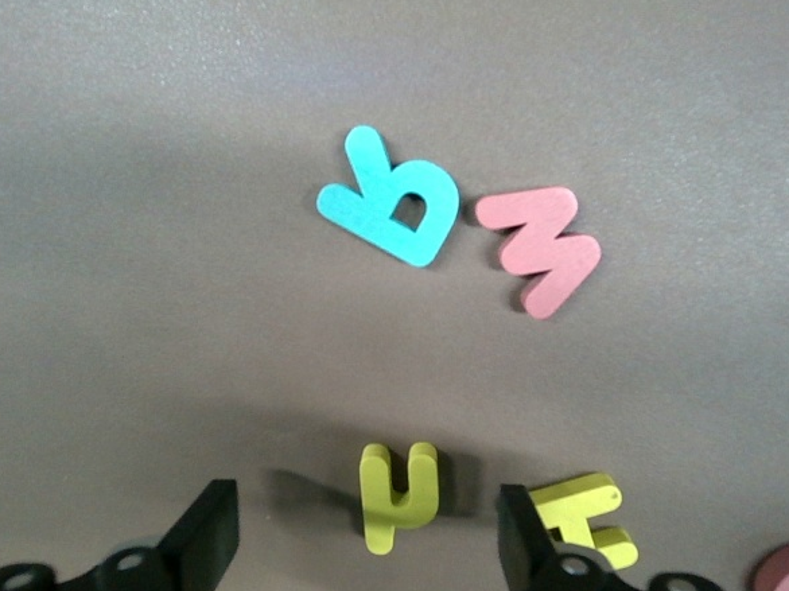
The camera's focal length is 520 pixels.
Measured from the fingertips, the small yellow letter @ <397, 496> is 0.013 m away.
